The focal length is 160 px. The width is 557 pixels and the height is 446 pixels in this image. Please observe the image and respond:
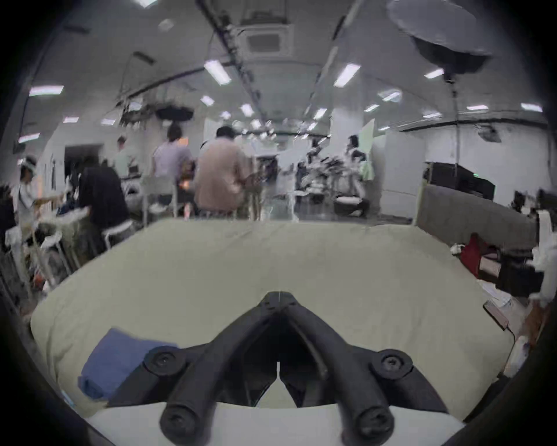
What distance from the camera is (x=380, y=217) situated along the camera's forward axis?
288.4cm

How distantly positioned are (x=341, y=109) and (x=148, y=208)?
6057 mm

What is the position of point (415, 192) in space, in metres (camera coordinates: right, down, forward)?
(2.726, -0.614, 2.540)

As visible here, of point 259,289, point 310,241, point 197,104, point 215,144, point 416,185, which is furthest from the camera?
point 197,104

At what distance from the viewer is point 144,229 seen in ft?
2.600

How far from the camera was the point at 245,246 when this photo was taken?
0.679m

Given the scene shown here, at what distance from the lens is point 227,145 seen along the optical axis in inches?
48.95

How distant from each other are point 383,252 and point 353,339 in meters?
0.496

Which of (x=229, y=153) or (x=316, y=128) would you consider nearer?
(x=229, y=153)

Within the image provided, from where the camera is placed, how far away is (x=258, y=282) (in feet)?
1.524

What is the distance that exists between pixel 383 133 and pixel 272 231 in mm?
3076

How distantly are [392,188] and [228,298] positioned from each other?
334.5 cm

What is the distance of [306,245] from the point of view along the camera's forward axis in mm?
705

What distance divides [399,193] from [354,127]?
3401 millimetres

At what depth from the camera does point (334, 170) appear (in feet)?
10.961

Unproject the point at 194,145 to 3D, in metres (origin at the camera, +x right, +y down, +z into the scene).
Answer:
(-3.138, -2.877, 5.174)

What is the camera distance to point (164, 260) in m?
0.523

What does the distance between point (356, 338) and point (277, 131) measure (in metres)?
7.345

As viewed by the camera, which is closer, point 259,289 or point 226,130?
point 259,289

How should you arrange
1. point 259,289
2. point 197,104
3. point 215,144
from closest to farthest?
point 259,289 < point 215,144 < point 197,104

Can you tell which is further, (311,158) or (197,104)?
(197,104)

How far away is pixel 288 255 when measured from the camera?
0.623 metres

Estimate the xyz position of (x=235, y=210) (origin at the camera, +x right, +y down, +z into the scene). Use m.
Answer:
(-0.407, -0.118, 1.506)
